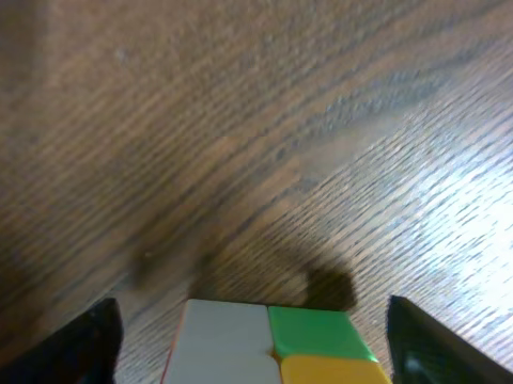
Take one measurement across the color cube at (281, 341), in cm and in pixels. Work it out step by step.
Real size ≈ 4.9 cm
Endpoints: (174, 341), (362, 341)
Apparent size = 362 − 174 = 188 px
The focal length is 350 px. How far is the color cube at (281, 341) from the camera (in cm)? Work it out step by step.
Distance = focal length × real size ÷ apparent size = 350 × 4.9 ÷ 188 = 9.1 cm
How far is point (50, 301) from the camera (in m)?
0.107
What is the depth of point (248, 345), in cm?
8.4
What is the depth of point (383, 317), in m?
0.110
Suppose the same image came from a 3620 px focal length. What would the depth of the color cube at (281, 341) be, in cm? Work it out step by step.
Distance = focal length × real size ÷ apparent size = 3620 × 4.9 ÷ 188 = 94.4 cm
